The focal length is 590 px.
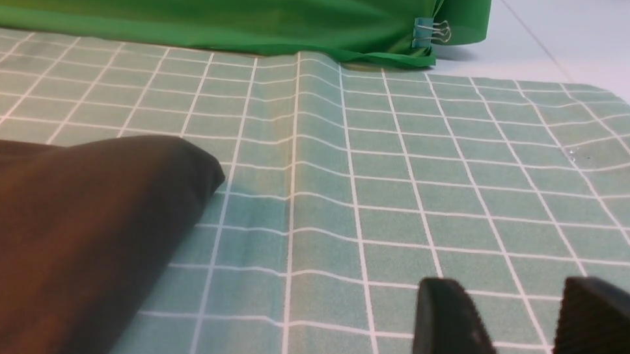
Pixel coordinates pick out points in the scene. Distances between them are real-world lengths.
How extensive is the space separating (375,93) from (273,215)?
0.776ft

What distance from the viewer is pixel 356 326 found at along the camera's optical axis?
336 mm

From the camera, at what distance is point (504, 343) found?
1.114ft

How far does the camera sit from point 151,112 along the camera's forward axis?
524mm

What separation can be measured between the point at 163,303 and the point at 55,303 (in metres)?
0.057

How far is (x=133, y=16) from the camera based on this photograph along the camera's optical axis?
2.168 feet

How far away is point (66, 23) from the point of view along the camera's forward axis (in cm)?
64.7

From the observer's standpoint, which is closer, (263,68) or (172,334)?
(172,334)

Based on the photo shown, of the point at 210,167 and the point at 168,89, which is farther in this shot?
the point at 168,89

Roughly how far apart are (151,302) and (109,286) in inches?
0.98

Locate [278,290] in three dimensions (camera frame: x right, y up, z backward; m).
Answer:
(-0.022, -0.068, -0.355)

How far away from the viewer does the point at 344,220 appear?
0.419 m

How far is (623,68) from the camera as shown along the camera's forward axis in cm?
72.6

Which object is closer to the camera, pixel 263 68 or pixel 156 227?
pixel 156 227

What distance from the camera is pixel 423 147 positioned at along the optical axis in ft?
1.696

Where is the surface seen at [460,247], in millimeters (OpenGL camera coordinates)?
(99, -48, -407)

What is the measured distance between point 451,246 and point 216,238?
160 millimetres

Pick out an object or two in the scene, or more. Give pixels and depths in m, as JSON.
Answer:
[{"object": "shirt", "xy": [1, 233], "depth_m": 0.356}]
